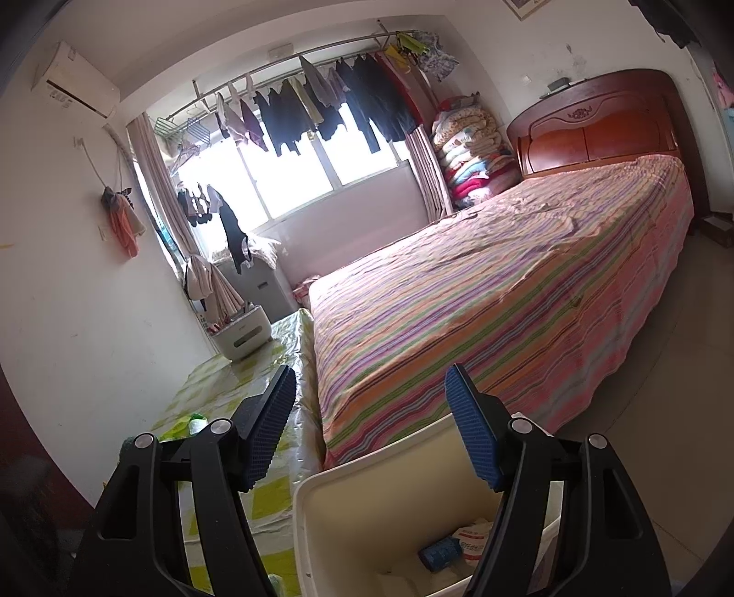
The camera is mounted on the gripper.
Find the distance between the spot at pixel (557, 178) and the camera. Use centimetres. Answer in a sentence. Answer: From where the picture was taken, the spot at pixel (557, 178) is about 143.1 centimetres away.
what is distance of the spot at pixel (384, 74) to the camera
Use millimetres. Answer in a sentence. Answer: From the lens, the spot at pixel (384, 74) is about 1993 millimetres away.
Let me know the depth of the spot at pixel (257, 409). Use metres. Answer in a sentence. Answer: The range from the camera to the spot at pixel (257, 409) is 0.084 metres.
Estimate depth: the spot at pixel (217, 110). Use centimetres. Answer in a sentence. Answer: The distance from the camera to the spot at pixel (217, 110) is 167.4 centimetres.
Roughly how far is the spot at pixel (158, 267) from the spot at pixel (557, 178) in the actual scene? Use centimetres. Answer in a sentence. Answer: The Euclidean distance from the spot at pixel (158, 267) to the spot at pixel (557, 178) measures 260.2 centimetres.
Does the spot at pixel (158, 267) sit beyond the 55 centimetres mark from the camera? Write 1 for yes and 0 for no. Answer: 1
